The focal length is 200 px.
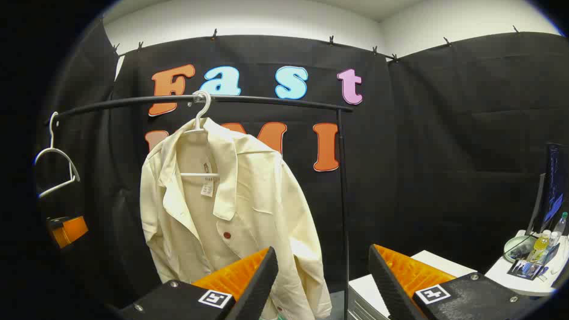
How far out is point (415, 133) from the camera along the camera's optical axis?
111.7 cm

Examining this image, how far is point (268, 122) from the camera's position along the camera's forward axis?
3.499 feet

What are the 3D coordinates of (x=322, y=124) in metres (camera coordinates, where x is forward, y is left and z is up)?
(1.127, -0.225, 0.241)

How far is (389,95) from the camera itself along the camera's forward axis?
1.23 m

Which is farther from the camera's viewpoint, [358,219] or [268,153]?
[358,219]

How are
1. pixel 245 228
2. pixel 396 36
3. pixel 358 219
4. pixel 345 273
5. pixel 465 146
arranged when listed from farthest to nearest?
1. pixel 396 36
2. pixel 358 219
3. pixel 465 146
4. pixel 345 273
5. pixel 245 228

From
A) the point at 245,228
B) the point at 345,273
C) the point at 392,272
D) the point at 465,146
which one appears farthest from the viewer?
the point at 465,146

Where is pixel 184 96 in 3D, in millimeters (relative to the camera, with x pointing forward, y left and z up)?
(354, 219, 151)

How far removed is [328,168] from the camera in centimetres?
112.8

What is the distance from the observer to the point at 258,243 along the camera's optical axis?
0.35 m

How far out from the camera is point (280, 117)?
3.543 feet

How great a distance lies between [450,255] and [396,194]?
2.209ft

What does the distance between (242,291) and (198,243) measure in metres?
0.34

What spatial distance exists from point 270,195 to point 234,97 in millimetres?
260

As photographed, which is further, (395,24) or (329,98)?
(395,24)

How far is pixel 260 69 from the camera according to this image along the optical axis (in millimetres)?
1057

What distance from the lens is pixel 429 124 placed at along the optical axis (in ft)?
3.27

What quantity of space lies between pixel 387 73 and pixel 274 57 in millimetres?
899

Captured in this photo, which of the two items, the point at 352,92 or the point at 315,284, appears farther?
the point at 352,92

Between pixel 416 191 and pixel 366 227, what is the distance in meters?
0.46

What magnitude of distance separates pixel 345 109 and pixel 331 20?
1.62m

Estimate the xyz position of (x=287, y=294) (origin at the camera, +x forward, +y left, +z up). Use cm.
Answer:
(29.0, 0.8, -29.4)

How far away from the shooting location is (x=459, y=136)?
785 millimetres
